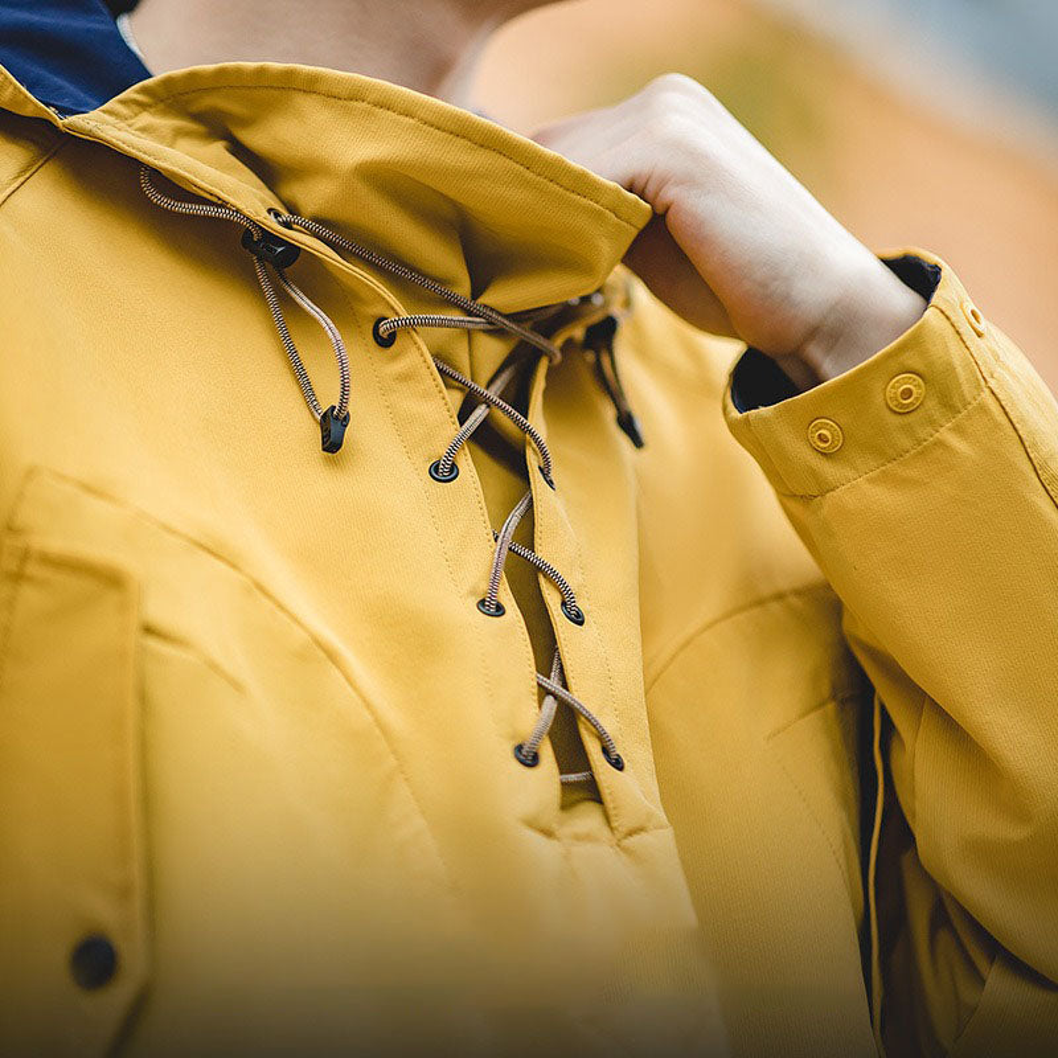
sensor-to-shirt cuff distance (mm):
619
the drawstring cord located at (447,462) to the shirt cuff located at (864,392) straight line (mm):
163
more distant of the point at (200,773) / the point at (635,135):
point at (635,135)
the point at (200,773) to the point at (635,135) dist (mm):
318
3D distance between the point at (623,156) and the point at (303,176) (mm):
136
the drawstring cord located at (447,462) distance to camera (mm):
594
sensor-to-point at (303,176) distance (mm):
607
